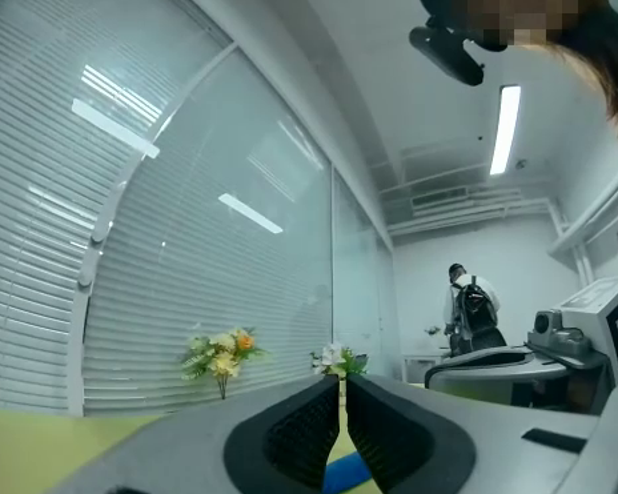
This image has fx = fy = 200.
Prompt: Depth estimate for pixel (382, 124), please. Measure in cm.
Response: 224.0 cm.

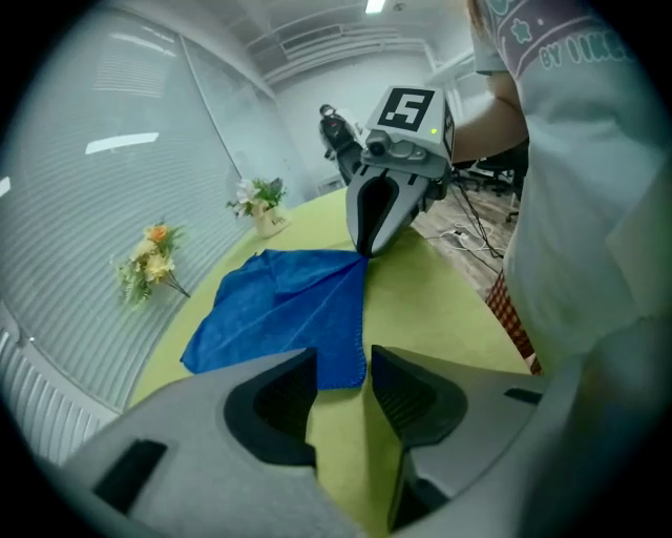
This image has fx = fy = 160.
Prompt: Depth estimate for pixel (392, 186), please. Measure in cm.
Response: 15.9 cm.

